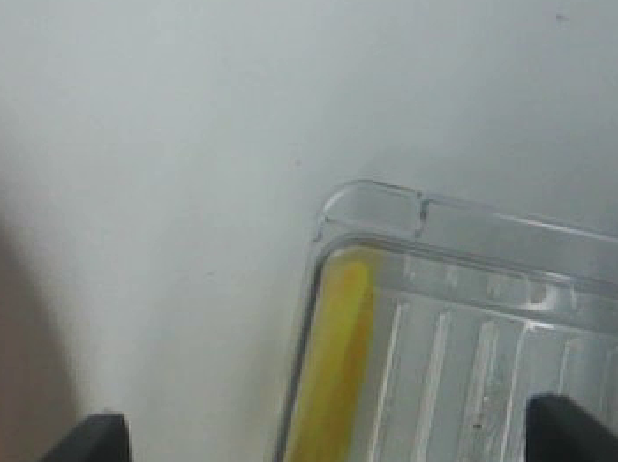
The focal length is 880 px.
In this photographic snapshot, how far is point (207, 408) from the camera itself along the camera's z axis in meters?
0.21

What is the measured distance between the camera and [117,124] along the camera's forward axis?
0.22 m

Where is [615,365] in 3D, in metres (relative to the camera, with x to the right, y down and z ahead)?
(0.077, 0.034, 0.222)

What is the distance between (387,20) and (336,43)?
15 millimetres

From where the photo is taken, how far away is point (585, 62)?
0.23 m

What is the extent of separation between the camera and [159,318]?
214mm

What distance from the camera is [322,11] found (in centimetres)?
22.5

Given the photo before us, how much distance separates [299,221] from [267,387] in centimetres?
4.2

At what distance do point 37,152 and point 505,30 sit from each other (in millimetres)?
122

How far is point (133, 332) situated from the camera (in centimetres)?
21.3

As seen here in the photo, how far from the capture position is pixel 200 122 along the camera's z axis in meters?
0.22

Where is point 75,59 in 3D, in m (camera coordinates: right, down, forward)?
(-0.058, -0.042, 0.219)

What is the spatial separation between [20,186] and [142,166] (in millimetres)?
29

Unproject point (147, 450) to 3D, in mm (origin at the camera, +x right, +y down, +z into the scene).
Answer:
(-39, 52, 211)

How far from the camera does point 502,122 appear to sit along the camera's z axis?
0.23 m

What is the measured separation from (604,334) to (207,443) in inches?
4.03

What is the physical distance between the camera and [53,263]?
0.700 ft

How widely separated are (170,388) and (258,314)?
0.091 ft
